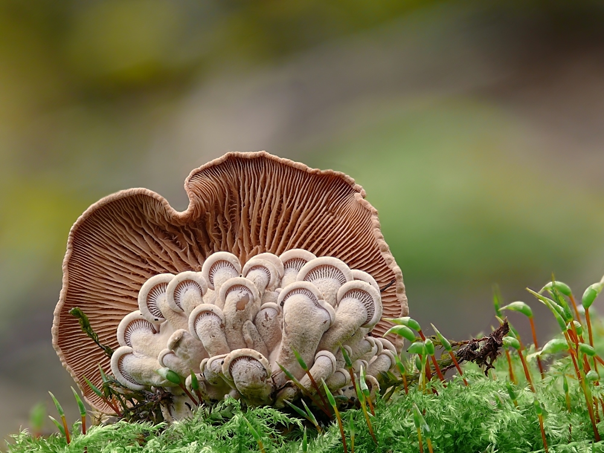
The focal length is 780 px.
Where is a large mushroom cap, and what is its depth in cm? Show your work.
Pixel: (207, 228)
Endpoints: (64, 282), (364, 199)
Size in the image = √((364 - 64)² + (282 - 199)²) = 311 px
True size ≈ 2.9 cm
Depth = focal length × true size / size in the image = 780 × 2.9 / 311 = 7.3 cm
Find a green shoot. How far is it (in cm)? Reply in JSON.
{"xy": [309, 375], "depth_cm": 5.9}
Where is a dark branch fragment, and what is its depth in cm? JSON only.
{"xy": [485, 349], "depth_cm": 6.3}
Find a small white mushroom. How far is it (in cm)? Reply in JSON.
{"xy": [302, 325], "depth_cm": 6.0}
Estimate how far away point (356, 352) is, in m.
0.063
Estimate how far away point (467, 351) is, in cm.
6.3
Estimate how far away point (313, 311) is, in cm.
6.0
